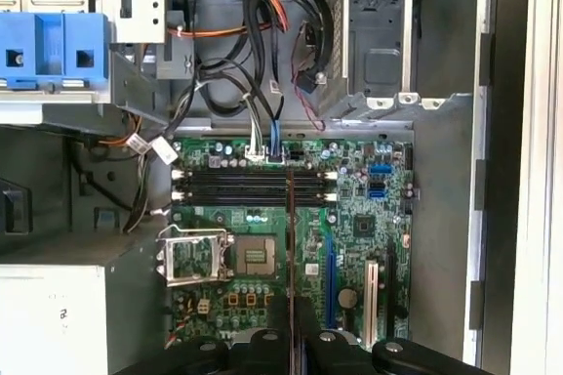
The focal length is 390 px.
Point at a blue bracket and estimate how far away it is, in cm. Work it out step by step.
Location: (26, 49)
Edge pixels: (40, 13), (40, 81)
Apparent span = 81 - 13 = 68 px
True span ≈ 4.2 cm
Depth = focal length · true span / apparent span = 390 · 4.2 / 68 = 24.1 cm
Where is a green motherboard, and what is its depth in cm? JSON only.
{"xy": [354, 224], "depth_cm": 39.1}
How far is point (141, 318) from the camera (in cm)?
32.7
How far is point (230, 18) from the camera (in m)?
0.390
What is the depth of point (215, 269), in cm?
39.0
